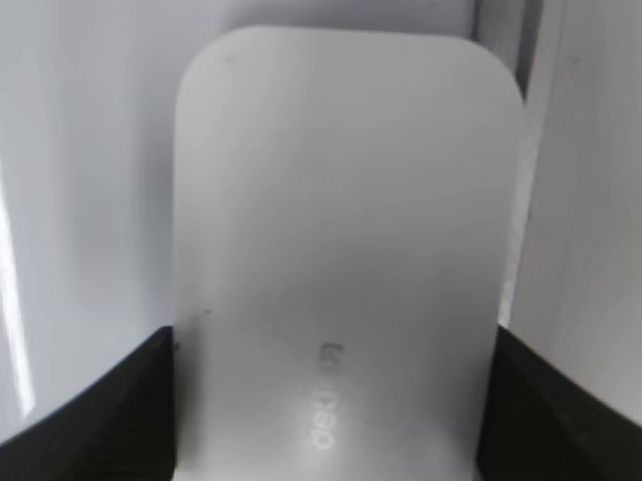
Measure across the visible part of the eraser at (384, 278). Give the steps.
Physical size ≈ 6.0 cm
Edge pixels: (177, 278), (501, 278)
Size in the image = 501 - 177 = 324 px
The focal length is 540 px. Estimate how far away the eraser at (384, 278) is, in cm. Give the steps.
Depth = focal length * physical size / size in the image = 540 * 6.0 / 324 = 10.0 cm
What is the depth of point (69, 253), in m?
0.148
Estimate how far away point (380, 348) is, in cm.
10.3
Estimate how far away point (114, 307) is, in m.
0.153
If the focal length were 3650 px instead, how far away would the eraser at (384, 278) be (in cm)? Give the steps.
Depth = focal length * physical size / size in the image = 3650 * 6.0 / 324 = 67.6 cm
